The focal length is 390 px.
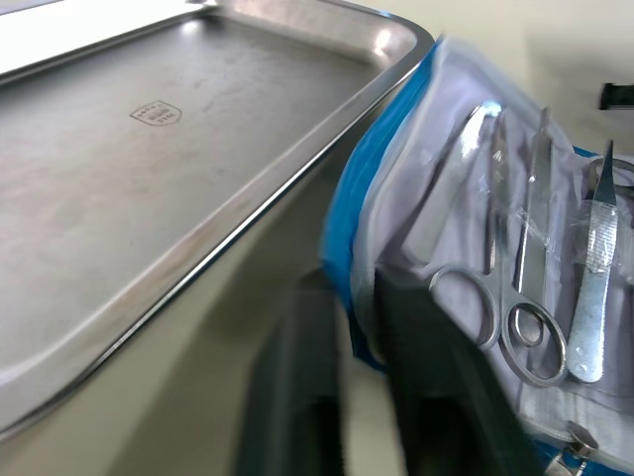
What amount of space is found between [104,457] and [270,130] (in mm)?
153

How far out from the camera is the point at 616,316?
0.116 metres

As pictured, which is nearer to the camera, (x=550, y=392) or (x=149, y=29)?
(x=550, y=392)

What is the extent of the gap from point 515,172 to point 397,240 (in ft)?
0.211

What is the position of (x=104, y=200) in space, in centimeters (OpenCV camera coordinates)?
(-8.6, -1.5, 15.5)

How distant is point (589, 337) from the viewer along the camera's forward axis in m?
0.110

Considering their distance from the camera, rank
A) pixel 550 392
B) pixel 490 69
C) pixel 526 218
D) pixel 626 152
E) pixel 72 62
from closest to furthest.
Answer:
pixel 550 392, pixel 526 218, pixel 490 69, pixel 626 152, pixel 72 62

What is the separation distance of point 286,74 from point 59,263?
0.170 meters

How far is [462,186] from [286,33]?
21.6cm

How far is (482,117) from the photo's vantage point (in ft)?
0.497

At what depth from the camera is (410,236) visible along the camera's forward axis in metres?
0.110

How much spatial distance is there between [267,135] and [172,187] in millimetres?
56

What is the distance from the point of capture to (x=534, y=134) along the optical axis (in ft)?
0.515

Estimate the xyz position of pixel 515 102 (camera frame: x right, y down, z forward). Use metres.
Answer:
(0.085, -0.058, 0.165)

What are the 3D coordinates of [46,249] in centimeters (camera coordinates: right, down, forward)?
(-9.6, 0.4, 13.6)

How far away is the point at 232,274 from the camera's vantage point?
13.0 centimetres

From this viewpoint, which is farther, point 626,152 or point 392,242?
point 626,152

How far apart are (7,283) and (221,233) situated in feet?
0.250

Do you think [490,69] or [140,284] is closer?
[140,284]

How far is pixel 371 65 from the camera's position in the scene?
25.1cm

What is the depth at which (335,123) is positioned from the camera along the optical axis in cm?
16.2

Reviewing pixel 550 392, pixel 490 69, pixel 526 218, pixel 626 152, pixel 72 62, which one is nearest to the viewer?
pixel 550 392

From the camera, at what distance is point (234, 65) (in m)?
0.247
